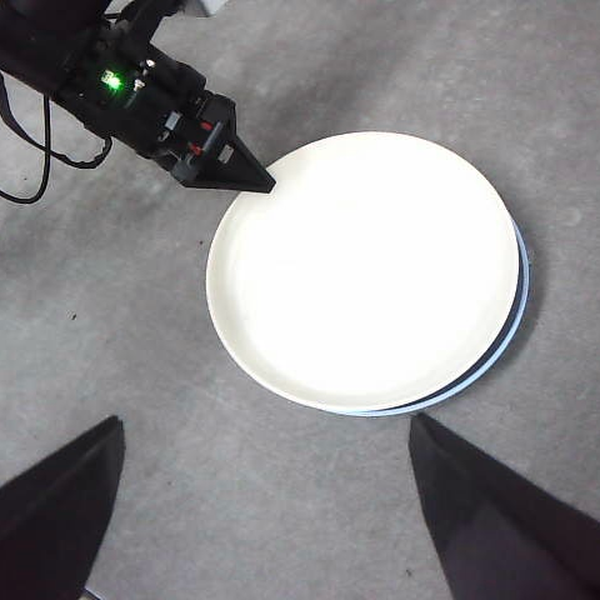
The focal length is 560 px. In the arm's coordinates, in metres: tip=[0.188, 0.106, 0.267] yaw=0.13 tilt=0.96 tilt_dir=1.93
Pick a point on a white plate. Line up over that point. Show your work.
White plate: at (363, 281)
Spot straight below the gripper: (397, 565)
Offset right in the picture ≈ 0.001 m
Offset up in the picture ≈ 0.181 m
Picture right, in the arm's axes = (cos(yaw), sin(yaw)) = (cos(0.13), sin(0.13)) = (0.992, 0.130)
Picture up, in the arm's axes = (-sin(yaw), cos(yaw)) = (-0.130, 0.992)
Move = offset right * picture right + offset up * picture up = 0.001 * (0.992, 0.130) + 0.181 * (-0.130, 0.992) = (-0.023, 0.180) m
Target = tip + move = (0.188, 0.106) + (-0.023, 0.180) = (0.165, 0.286) m
Length of the move = sqrt((-0.023)^2 + 0.180^2) = 0.181 m
Lined up already (within 0.02 m)? 0.181 >= 0.02, so no
